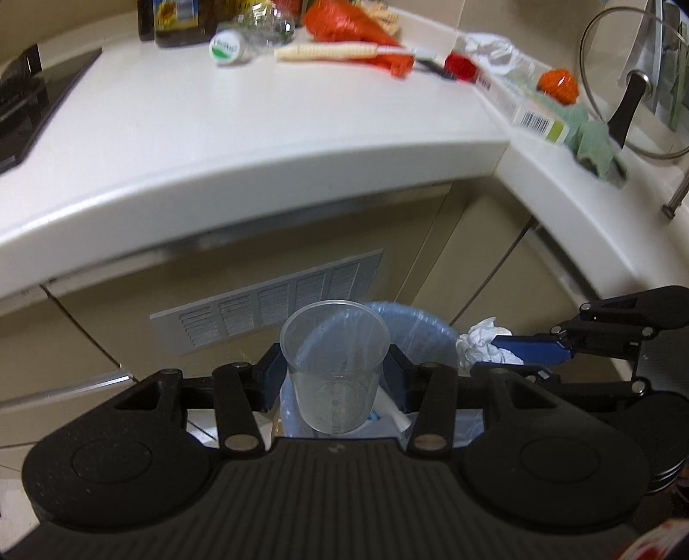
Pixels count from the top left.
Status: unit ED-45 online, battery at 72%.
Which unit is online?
The unit online is ED-45.
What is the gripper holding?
The gripper is holding a clear plastic cup.
How far into the scene is the white worktop at [259, 142], counting from the camera in m? Reply in plain English.
I'd say 0.165 meters.
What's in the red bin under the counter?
The bin is blue, not red; it holds some rubbish.
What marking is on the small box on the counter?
The small box has a barcode printed on it.
At what distance from the camera does the spot at [255, 144] appear in m? Reply in plain English.
About 0.163 meters from the camera.
In this image, is the spot at [553, 118] over 0.1 meters away from the camera?
yep
I'm trying to tell which is farther from the camera, the spot at [538, 281] or the spot at [356, 331]. Reply in plain English.
The spot at [538, 281] is deeper.
